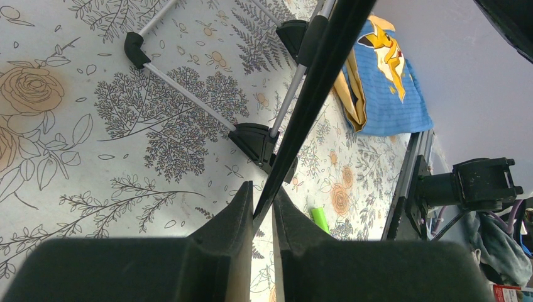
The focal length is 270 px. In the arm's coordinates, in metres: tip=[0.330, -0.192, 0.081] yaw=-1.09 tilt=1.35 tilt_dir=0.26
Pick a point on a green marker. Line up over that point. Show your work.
Green marker: at (317, 212)
Where the gripper would land: (195, 207)
Offset right in the image ≈ 0.142 m
Offset up in the image ≈ 0.013 m
Image right, in the arm's axes = (cos(yaw), sin(yaw)) = (cos(-1.09), sin(-1.09)) = (0.462, -0.887)
Image up, in the arm's axes = (-sin(yaw), cos(yaw)) = (0.887, 0.462)
Move = offset right × image right + offset up × image up = 0.142 × (0.462, -0.887) + 0.013 × (0.887, 0.462) = (0.077, -0.120) m
Target = tip + move = (0.330, -0.192) + (0.077, -0.120) = (0.407, -0.312) m
Distance to move = √(0.077² + (-0.120)²) = 0.143 m
Lined up to begin with (within 0.02 m)? 0.143 ≥ 0.02, so no
